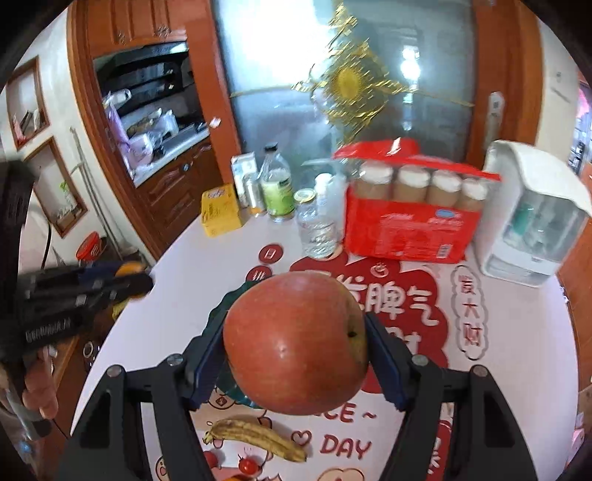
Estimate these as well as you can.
> Camera distance of point <413, 361>?
7.2cm
> Find which of point <320, 72> and point <331, 406> lies farther from the camera.
point <320, 72>
> If I drew a straight line from point <331, 406> to point <336, 158>, how long would it be?
35.9cm
> I'd like to know which is nearer the camera: point <242, 233> or point <152, 353>.
point <152, 353>
> How far does the camera sit from point <410, 153>?
32.0cm
> dist point <320, 72> to point <413, 361>?
54.8cm
> What's the range from the camera to point <336, 158>?
35.3cm
